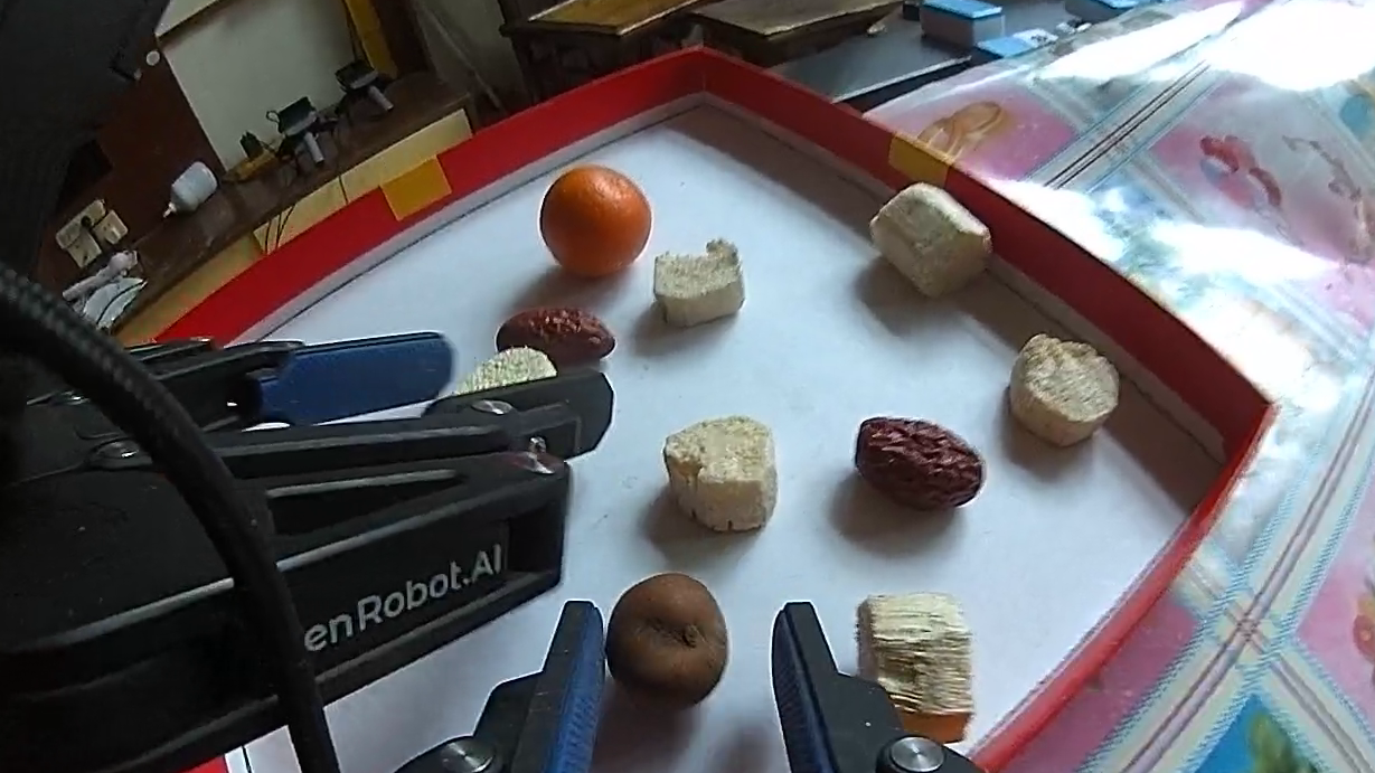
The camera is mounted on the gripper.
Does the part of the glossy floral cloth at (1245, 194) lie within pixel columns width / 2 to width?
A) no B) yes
B)
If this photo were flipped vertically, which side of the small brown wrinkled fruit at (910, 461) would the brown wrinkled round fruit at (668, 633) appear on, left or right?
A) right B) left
B)
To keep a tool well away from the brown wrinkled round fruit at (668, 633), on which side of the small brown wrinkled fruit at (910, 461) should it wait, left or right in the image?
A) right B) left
A)
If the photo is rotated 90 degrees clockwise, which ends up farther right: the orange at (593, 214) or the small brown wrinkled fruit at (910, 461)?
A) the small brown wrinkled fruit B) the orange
B)
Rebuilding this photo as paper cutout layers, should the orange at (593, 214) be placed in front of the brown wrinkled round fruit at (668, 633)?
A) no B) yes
A)
